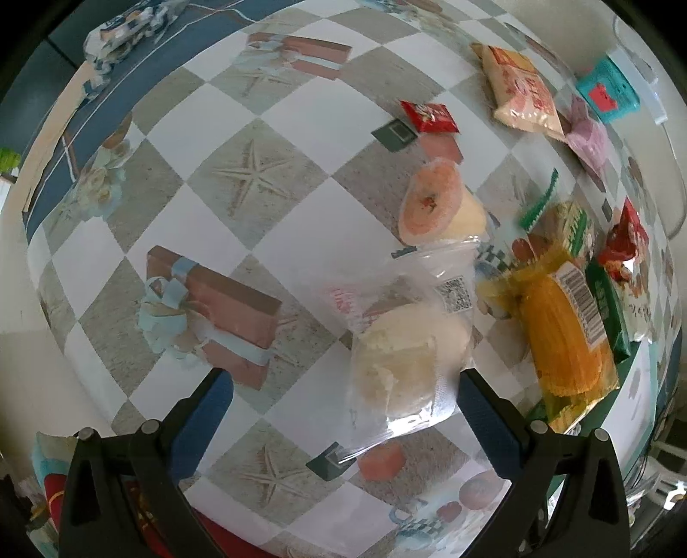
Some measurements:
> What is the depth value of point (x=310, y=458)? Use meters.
0.131
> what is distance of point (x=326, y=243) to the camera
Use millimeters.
136
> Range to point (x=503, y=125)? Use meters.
0.145
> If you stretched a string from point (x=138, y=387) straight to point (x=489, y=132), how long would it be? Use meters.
0.295
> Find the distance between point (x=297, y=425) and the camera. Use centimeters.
13.1
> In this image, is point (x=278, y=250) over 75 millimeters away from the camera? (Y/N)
Y
